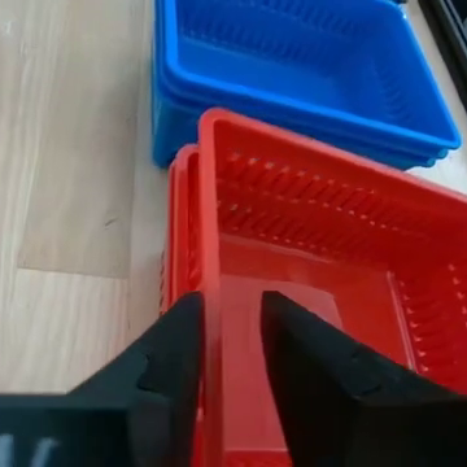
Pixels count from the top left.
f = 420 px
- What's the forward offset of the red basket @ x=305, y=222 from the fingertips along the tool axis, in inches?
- 3.3 inches.
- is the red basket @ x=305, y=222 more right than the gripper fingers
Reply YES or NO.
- YES.
